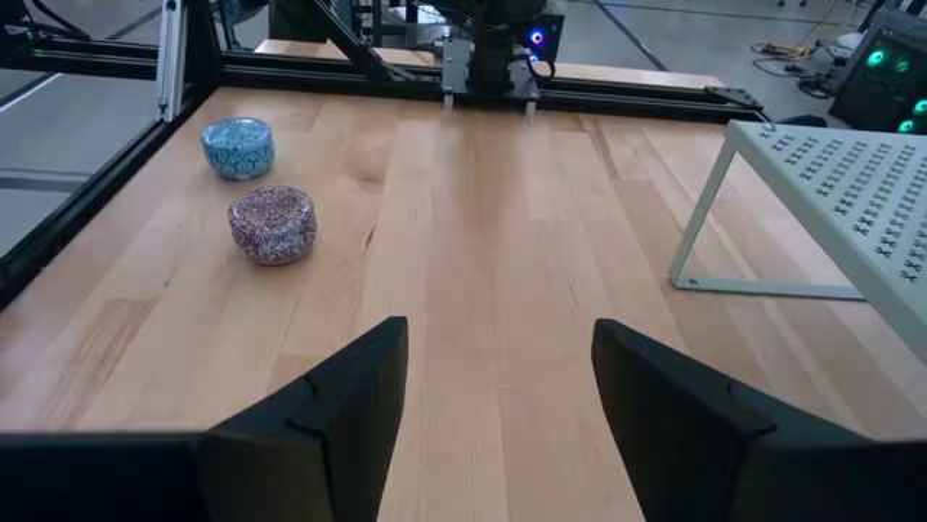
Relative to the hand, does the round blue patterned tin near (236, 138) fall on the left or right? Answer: I'd say left.
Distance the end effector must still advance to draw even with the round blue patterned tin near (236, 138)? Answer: Looks like 0.345 meters.
